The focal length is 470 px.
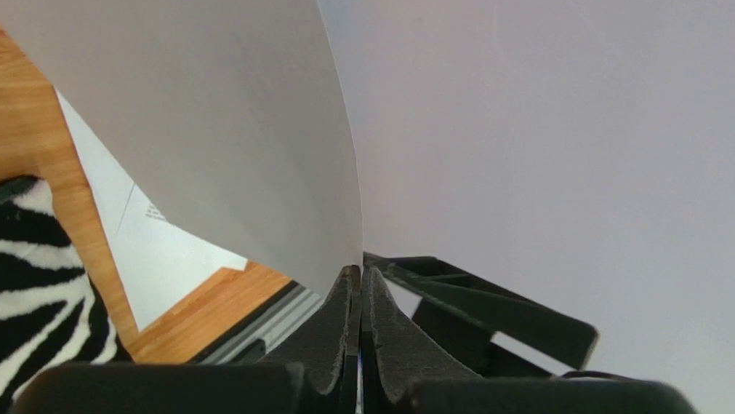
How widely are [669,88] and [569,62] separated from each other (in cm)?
11.4

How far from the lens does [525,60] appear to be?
0.61m

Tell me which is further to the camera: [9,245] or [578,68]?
[578,68]

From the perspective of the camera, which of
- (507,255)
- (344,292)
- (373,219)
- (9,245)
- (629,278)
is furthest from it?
(373,219)

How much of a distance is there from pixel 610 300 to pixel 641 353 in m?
0.09

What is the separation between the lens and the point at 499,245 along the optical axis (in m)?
0.70

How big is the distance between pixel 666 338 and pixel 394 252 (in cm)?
40.4

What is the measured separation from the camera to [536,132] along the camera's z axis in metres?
0.62

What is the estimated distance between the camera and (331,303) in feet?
0.35

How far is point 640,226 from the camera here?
599mm

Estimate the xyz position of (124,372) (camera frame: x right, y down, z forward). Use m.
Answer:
(-0.017, 0.012, 0.032)

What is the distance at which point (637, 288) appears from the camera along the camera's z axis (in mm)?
622

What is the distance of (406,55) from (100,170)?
0.43 metres

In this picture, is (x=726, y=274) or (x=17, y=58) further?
(x=726, y=274)

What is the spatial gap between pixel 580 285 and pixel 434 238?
0.724ft

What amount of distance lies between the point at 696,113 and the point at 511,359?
45.2 cm

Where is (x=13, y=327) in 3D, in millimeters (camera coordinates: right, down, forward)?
(-244, 83, 318)

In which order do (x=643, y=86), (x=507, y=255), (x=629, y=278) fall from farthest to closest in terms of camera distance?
(x=507, y=255), (x=629, y=278), (x=643, y=86)

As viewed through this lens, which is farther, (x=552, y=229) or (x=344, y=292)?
(x=552, y=229)

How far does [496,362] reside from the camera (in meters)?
0.26

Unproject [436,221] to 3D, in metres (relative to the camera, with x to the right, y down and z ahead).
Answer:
(0.107, 0.023, 0.738)

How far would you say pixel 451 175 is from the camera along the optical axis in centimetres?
70.1

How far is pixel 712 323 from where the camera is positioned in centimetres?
59.1
